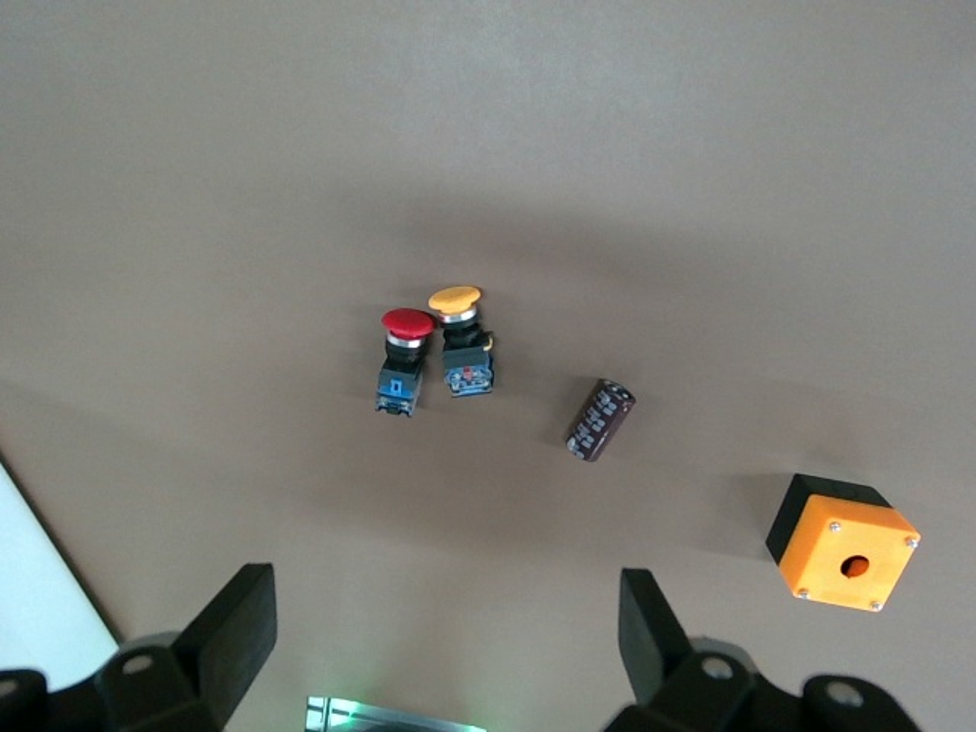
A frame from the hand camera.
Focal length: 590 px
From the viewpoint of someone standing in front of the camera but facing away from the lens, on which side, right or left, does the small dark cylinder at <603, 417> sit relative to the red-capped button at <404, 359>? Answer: right
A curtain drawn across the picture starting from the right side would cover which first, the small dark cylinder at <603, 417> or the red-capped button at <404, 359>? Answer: the small dark cylinder
